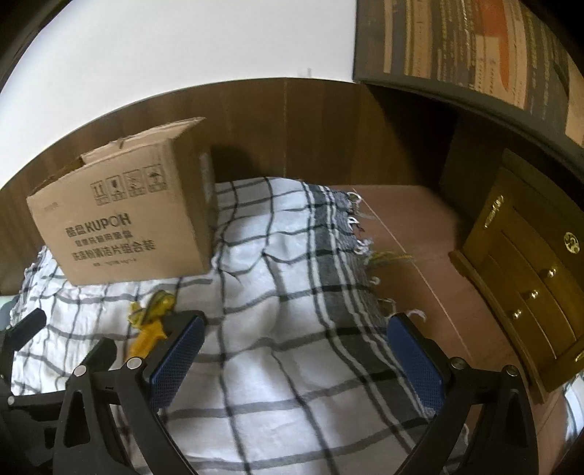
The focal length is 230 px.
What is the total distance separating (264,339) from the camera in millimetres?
164

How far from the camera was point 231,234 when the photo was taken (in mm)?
274

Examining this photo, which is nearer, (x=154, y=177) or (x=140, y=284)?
(x=154, y=177)

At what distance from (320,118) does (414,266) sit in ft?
0.914

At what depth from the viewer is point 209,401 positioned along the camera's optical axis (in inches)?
5.38

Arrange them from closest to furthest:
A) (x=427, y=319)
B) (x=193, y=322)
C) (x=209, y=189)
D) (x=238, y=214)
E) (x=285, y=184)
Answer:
(x=193, y=322) → (x=427, y=319) → (x=209, y=189) → (x=238, y=214) → (x=285, y=184)

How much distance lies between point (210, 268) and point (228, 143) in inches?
8.60

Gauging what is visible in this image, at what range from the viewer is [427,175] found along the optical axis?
0.455 metres

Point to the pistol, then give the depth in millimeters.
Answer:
(148,334), 164 millimeters

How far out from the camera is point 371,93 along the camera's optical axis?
12.30 inches

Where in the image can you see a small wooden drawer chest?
(526,278)

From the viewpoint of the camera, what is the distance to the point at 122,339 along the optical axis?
0.548 feet

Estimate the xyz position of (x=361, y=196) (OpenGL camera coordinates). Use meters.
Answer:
(0.125, 0.103, -0.404)

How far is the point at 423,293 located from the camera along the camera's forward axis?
0.782ft

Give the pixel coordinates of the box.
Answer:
(128, 219)

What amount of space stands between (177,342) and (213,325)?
118 mm

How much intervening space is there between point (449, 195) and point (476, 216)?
9.8 cm

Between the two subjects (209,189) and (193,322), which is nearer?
(193,322)

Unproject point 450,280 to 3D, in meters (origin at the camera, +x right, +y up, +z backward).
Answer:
(0.215, -0.040, -0.255)

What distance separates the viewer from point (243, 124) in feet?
1.035
